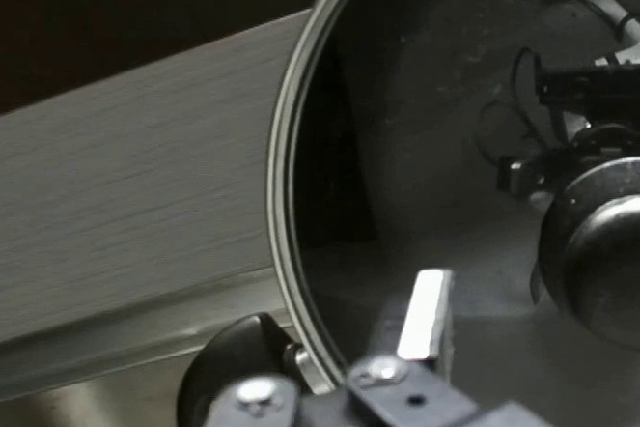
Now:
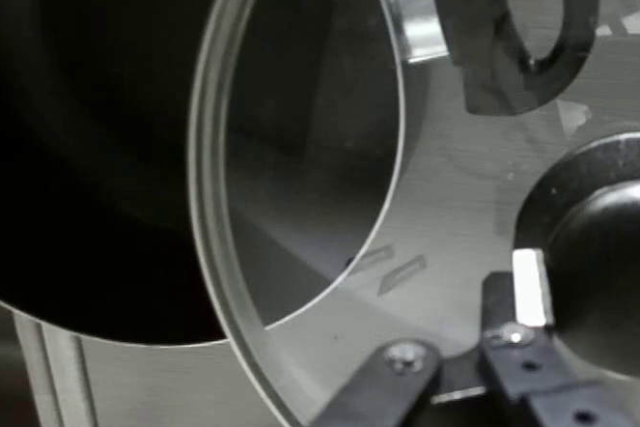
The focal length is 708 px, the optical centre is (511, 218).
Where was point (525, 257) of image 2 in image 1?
moved
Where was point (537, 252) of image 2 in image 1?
moved
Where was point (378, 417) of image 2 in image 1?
on the gripper
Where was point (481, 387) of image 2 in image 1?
on the gripper
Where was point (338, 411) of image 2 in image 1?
on the gripper
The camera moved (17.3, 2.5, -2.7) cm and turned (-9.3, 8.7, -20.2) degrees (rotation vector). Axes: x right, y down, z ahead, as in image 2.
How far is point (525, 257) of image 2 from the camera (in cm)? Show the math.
In image 1: it moved, so can't triangulate
Depth by eye ≈ 16.0 cm
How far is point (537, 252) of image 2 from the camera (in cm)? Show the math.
In image 1: it moved, so can't triangulate
Depth by eye ≈ 16.3 cm
